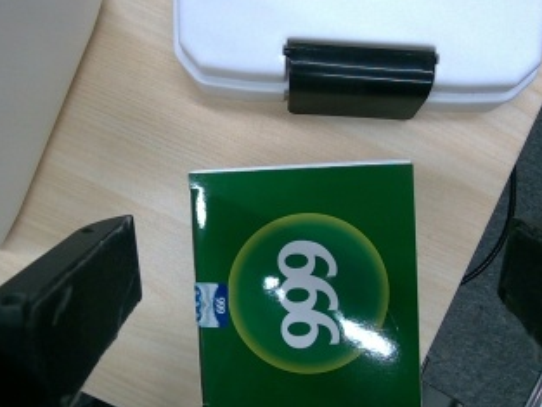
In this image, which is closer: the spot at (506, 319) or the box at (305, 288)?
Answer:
The nearer one is the box at (305, 288).
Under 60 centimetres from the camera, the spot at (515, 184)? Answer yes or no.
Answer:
no
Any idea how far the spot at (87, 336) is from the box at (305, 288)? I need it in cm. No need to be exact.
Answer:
Roughly 7 centimetres.
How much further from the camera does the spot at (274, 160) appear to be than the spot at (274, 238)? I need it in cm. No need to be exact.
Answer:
7 centimetres more distance.
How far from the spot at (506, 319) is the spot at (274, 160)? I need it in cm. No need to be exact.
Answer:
Around 88 centimetres, point to point.
